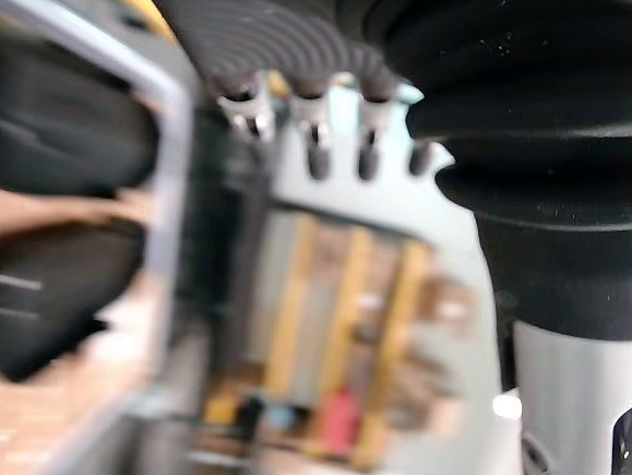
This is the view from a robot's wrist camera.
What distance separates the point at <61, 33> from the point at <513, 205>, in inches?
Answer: ~16.8 inches
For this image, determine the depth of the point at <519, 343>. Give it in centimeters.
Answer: ~8.8 centimeters
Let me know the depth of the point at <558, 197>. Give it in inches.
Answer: ~2.3 inches
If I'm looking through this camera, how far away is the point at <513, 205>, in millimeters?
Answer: ~65 millimeters
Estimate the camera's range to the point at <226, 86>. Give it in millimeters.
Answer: ~108 millimeters
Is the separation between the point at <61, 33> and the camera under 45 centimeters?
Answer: Yes
